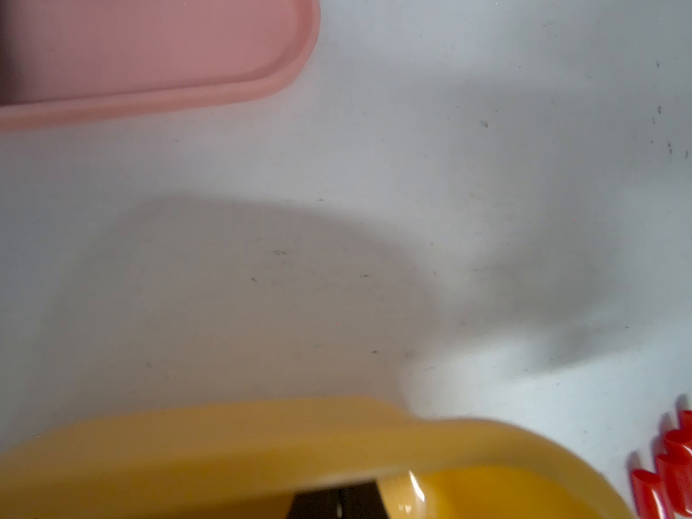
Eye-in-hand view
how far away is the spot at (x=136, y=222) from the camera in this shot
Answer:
8.8 centimeters
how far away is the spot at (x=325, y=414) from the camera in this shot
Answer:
9.8 centimeters
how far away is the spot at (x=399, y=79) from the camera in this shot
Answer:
12.8 centimeters
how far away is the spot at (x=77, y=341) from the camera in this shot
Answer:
8.1 centimeters
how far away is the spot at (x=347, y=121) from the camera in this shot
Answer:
11.7 centimeters
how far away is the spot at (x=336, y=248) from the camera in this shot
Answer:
10.9 centimeters
